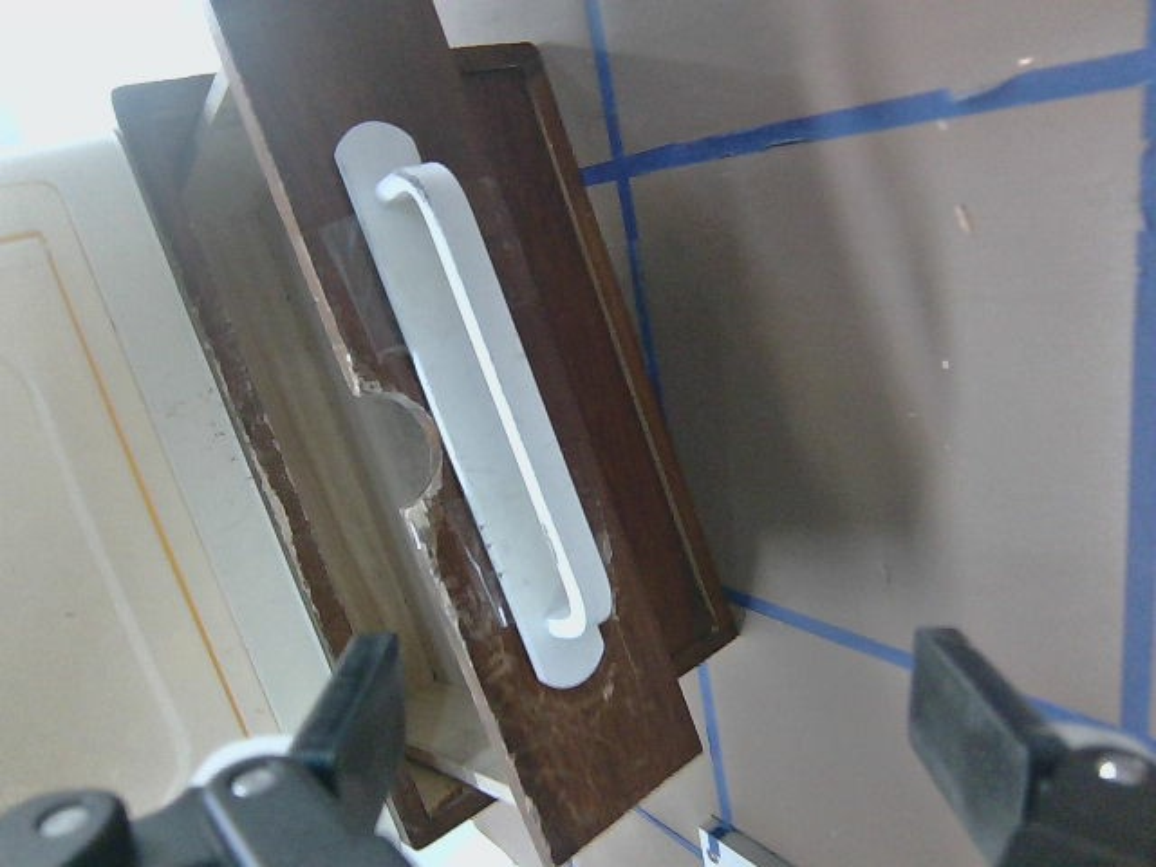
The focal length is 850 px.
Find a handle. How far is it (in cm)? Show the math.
Position in the image: (479, 418)
Endpoints: (379, 123), (591, 675)
Span in pixels = √((591 - 379)² + (675 - 123)²) = 591 px
Actual span ≈ 20.5 cm
Distance = focal length · actual span / span in pixels = 850 · 20.5 / 591 = 29.5 cm
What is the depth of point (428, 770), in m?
0.388
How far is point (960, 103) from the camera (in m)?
0.276
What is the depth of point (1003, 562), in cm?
32.6
